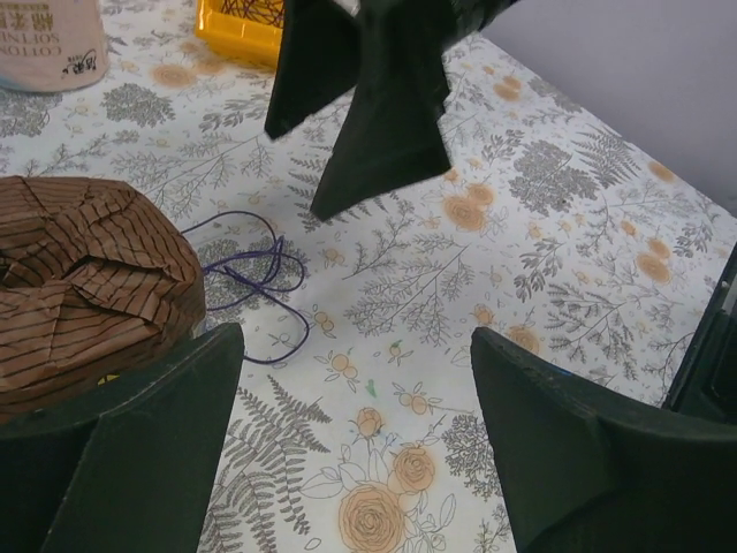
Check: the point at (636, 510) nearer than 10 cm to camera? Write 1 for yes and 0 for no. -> 1
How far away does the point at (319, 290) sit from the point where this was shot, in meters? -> It's about 0.339 m away.
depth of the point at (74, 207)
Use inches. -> 6.9 in or so.
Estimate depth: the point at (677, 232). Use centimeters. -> 53.6 cm, roughly.
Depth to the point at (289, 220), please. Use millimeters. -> It's about 371 mm away.
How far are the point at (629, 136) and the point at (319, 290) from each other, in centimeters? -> approx 59.0 cm
